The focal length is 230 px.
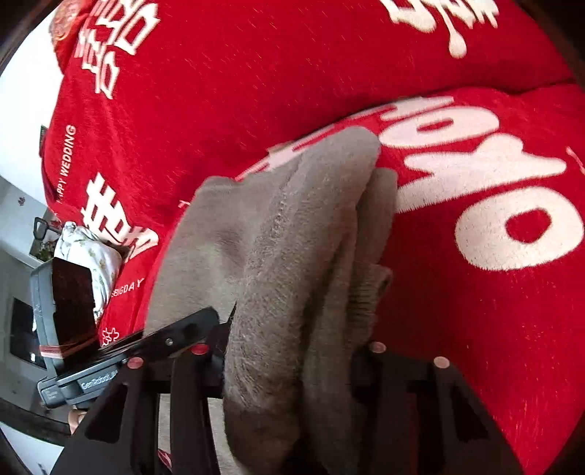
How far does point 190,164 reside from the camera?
32.5 centimetres

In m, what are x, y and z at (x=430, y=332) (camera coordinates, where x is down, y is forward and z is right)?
(0.046, 0.100, 0.079)

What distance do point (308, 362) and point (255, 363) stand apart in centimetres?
1.9

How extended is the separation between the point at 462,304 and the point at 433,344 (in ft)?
0.089

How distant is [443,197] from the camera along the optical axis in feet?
0.430

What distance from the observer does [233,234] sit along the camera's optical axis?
18.3cm

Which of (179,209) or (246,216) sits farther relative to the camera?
(179,209)

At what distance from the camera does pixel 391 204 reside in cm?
14.7

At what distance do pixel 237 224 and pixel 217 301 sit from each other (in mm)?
71

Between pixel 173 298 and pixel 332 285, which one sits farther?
pixel 173 298

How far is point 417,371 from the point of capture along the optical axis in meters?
0.067

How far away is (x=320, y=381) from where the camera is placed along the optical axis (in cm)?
7.0

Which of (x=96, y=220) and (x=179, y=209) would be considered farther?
(x=96, y=220)

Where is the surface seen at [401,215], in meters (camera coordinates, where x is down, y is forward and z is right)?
(-0.024, 0.146, 0.083)

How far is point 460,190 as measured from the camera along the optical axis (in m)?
0.124

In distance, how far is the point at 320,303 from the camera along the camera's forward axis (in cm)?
8.6

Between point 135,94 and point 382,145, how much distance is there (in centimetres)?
37.3

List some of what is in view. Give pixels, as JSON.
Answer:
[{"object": "white patterned cushion", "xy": [91, 256]}, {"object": "red sofa cover", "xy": [475, 329]}, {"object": "grey garment", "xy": [278, 227]}]
